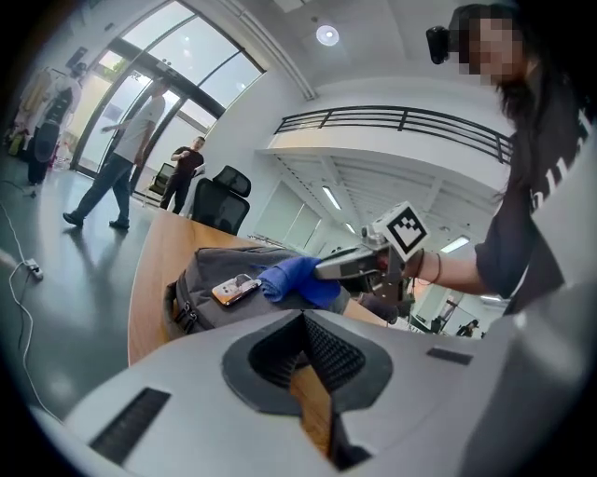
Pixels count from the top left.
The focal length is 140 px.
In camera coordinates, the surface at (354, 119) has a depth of 203.5 centimeters.
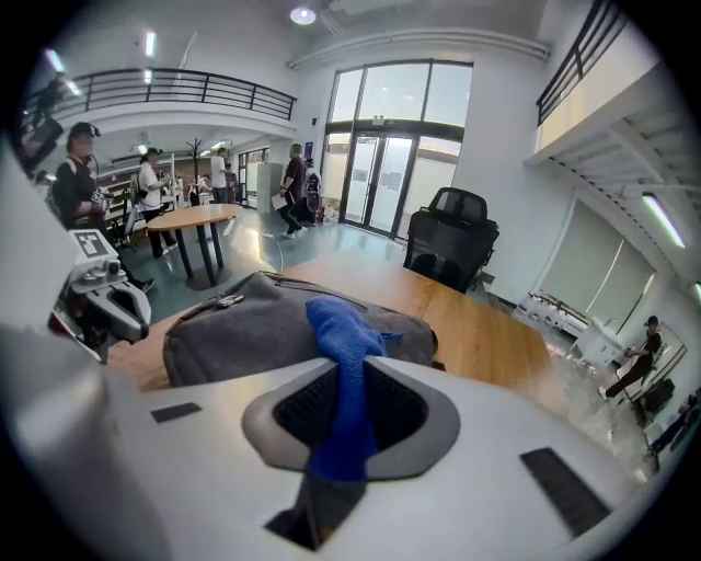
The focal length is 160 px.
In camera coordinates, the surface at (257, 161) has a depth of 476.8 centimeters.
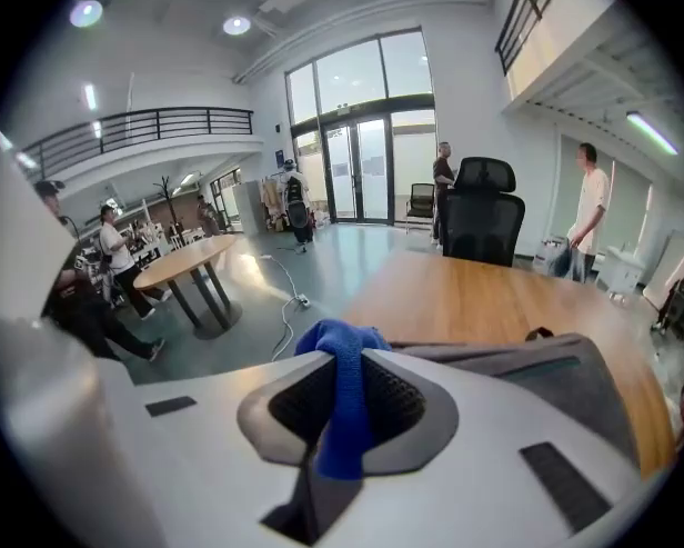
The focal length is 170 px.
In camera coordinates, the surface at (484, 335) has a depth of 29.1 centimeters.
